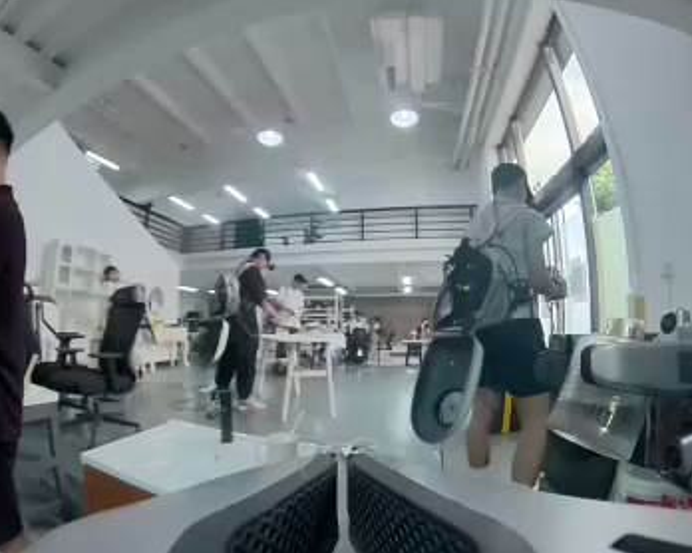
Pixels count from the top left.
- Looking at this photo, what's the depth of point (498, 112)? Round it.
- 4.5 m
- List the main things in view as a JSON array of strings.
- ["people", "office chair", "tables", "backpacks", "shelf unit", "ceiling lights", "windows", "balcony railing", "mug"]
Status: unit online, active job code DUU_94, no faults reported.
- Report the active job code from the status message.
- The active job code is DUU_94.
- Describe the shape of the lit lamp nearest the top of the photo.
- The lamp looks round.
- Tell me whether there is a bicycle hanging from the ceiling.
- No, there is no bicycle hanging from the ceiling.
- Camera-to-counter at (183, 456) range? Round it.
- 0.7 m
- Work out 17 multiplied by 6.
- It's 102.
